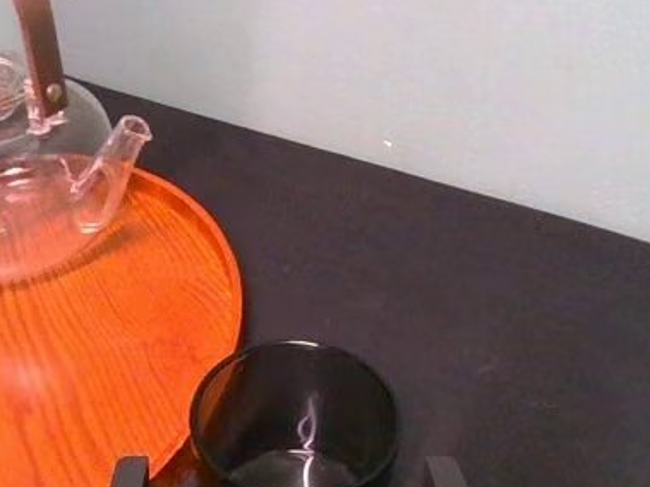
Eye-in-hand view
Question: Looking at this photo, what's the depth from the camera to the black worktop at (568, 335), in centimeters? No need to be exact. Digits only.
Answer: 34

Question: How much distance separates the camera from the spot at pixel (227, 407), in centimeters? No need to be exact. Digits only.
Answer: 24

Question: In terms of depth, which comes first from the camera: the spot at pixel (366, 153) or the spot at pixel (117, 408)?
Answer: spot at pixel (117, 408)

